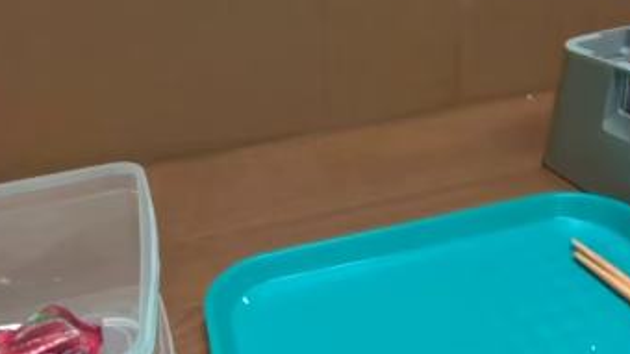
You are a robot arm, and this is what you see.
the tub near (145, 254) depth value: 25.8 centimetres
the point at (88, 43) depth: 54.0 centimetres
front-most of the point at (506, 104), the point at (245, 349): the point at (245, 349)
